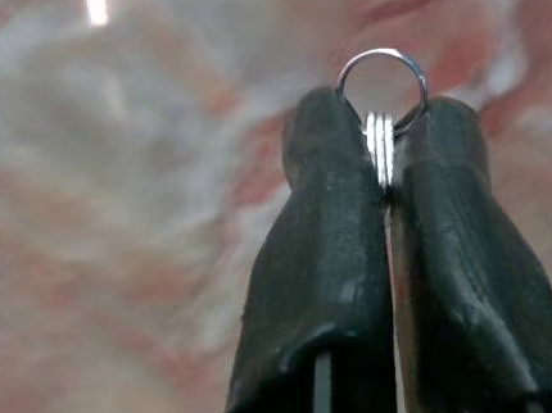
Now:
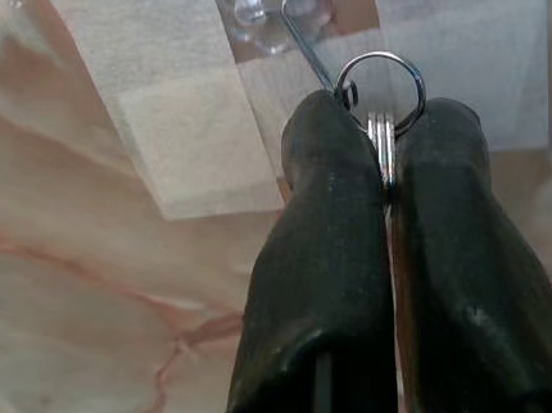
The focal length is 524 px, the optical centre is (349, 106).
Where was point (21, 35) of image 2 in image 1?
out of view
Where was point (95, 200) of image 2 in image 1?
out of view
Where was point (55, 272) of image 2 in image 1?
out of view
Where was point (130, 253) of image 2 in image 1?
out of view
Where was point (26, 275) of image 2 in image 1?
out of view
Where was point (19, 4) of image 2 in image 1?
out of view
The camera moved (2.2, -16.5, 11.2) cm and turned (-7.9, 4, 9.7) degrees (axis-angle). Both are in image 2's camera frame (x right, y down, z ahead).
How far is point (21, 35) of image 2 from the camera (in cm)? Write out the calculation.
Same point in image 1: out of view, so can't triangulate
Depth by eye ≈ 10.9 cm
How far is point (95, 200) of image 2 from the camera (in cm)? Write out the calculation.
Same point in image 1: out of view, so can't triangulate
Depth by eye ≈ 13.6 cm
